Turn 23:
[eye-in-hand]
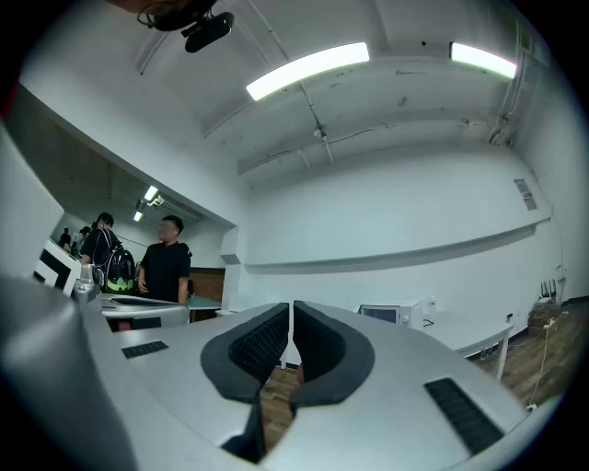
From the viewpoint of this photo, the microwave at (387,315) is 79 cm away.
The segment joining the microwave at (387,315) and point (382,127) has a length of 215 cm.
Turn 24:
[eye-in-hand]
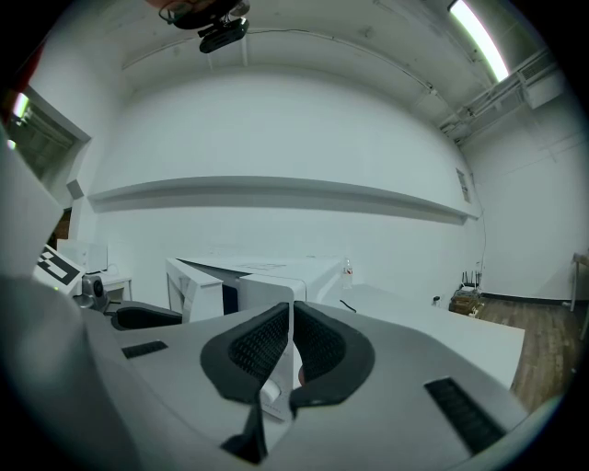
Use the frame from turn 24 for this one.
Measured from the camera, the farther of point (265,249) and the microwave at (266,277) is point (265,249).
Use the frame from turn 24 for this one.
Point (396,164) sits 101 cm from the camera.
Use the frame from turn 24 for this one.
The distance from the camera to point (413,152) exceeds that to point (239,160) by 30 cm.
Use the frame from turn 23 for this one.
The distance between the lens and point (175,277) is 108 cm.
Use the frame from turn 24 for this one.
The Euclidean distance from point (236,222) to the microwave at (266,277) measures 83 cm.
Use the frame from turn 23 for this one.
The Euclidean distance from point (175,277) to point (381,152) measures 313 cm.
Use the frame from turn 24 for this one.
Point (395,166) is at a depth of 100 cm.
